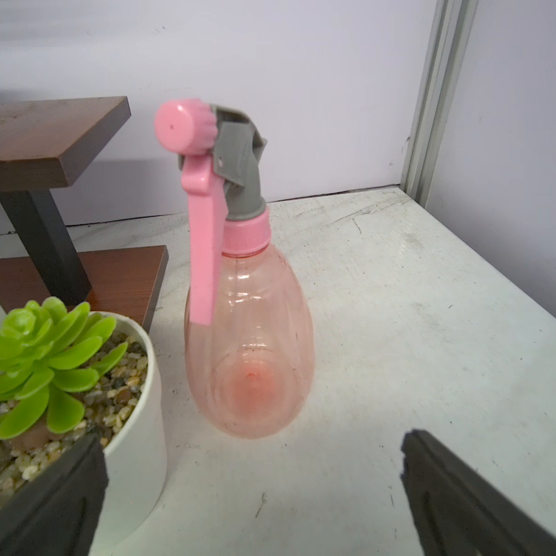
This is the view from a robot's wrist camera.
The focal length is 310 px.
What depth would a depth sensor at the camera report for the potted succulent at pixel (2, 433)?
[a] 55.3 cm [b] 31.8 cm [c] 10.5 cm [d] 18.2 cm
[c] 10.5 cm
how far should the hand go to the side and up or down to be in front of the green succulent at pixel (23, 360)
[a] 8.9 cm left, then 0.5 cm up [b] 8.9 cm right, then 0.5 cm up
[a] 8.9 cm left, then 0.5 cm up
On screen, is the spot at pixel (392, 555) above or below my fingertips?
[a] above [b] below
[b] below
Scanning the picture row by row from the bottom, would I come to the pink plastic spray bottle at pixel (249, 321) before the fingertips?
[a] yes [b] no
[b] no
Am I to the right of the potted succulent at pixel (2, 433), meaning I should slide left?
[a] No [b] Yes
[b] Yes
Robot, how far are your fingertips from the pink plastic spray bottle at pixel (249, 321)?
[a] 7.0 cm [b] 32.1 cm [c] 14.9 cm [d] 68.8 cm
[a] 7.0 cm
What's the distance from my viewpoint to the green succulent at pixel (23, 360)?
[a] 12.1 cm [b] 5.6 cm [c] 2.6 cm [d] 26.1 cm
[a] 12.1 cm
